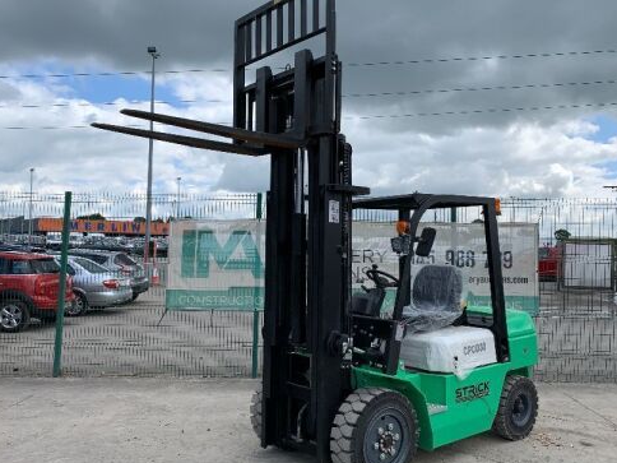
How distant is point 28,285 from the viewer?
40.1ft

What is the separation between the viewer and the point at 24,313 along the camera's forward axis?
11957 mm

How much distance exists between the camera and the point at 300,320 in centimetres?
499

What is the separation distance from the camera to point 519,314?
623 centimetres

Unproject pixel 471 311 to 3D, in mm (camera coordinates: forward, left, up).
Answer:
(6126, -1626, -803)

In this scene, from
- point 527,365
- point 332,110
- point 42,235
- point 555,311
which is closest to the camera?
point 332,110

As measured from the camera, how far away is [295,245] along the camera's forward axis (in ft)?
16.4

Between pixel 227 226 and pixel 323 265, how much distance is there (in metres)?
4.03

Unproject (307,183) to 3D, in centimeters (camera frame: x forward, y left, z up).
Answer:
(491, 1, 39)

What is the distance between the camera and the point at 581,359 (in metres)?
9.30

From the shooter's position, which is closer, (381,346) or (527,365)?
(381,346)

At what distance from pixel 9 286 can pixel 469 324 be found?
9.91m

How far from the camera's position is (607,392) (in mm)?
7689

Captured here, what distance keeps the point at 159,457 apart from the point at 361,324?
2.07 metres

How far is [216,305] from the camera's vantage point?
8558mm

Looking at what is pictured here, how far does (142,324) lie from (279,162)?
544 cm

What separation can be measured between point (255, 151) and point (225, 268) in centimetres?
378

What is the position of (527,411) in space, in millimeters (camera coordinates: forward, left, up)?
(5818, -2082, -1711)

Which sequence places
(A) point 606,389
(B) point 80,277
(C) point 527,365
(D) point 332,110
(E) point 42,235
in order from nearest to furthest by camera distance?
(D) point 332,110
(C) point 527,365
(A) point 606,389
(B) point 80,277
(E) point 42,235

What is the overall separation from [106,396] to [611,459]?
5435mm

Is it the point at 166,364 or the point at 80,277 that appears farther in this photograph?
the point at 80,277

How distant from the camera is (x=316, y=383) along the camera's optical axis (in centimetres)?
458

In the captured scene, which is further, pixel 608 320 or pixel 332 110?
pixel 608 320
